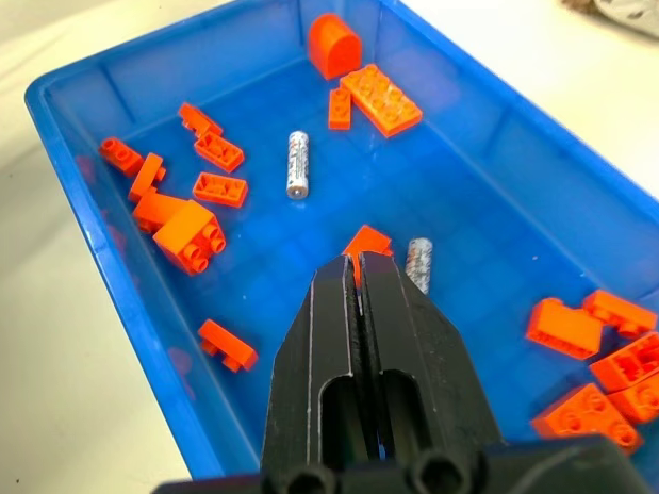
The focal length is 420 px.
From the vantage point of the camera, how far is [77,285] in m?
0.23

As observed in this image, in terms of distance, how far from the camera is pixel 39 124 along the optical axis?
226 millimetres

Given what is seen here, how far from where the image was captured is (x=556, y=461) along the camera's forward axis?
0.05 metres

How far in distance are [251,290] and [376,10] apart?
0.660 ft

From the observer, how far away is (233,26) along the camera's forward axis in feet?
0.91

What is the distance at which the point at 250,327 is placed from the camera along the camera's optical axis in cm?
22.0

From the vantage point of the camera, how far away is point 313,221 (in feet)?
0.84

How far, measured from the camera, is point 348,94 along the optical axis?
0.967 feet

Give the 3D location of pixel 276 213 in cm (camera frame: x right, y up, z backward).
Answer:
(-3.3, 2.1, -25.7)

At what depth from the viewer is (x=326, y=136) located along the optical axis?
0.29m

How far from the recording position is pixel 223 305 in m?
0.23

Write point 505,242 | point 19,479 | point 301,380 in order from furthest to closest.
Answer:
point 505,242, point 19,479, point 301,380

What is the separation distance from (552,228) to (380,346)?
0.21 m

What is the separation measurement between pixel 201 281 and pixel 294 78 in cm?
17.2

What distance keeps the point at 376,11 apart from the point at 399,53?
0.03 metres

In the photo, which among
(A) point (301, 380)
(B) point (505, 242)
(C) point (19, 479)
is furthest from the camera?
(B) point (505, 242)

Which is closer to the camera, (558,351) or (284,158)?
(558,351)

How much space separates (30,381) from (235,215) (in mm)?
139

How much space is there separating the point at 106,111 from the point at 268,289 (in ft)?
0.54

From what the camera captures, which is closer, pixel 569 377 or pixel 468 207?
pixel 569 377

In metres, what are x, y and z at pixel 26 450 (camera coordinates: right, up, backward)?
(-0.146, -0.098, -0.197)

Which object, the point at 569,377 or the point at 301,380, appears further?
the point at 569,377

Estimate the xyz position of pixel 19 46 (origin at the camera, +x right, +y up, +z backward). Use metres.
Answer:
(-0.256, 0.166, -0.338)
